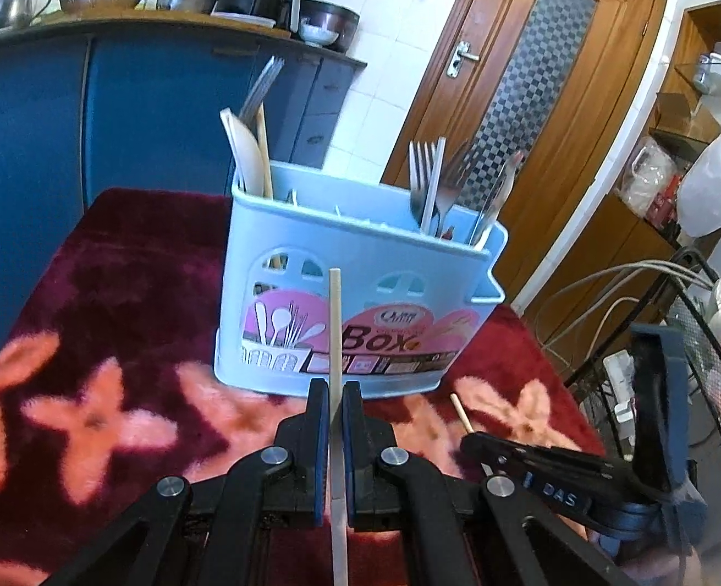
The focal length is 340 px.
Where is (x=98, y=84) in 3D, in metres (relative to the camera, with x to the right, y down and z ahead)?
(-0.402, -0.336, 0.332)

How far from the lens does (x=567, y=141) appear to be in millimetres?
1185

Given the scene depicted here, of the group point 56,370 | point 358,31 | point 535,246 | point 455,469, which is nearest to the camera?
point 56,370

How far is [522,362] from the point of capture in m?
0.369

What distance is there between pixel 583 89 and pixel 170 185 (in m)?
1.597

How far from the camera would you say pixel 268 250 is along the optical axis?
16.0 cm

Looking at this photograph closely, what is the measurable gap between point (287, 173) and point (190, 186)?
688 millimetres

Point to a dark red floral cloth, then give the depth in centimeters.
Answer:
[121,278], 24.9 centimeters

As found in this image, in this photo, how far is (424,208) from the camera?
0.230 meters

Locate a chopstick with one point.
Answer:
(334,322)

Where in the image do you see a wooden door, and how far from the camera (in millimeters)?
[534, 102], 1160 millimeters

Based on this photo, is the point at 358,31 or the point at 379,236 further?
the point at 358,31

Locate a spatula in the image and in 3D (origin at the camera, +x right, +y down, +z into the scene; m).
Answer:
(248,146), at (-0.052, -0.070, 0.144)

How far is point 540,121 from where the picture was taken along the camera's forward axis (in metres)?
1.196

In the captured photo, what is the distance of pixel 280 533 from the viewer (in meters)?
0.149

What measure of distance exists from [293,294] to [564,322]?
127.2cm

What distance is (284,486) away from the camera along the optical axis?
0.071 meters

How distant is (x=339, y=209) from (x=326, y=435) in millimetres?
157

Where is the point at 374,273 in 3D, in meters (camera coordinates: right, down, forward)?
(0.008, -0.010, 0.178)

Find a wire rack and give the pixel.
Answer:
(699, 356)

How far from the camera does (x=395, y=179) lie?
1.540 m

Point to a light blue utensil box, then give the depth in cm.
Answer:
(358,295), 18.4 cm

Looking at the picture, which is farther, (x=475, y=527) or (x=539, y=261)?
(x=539, y=261)
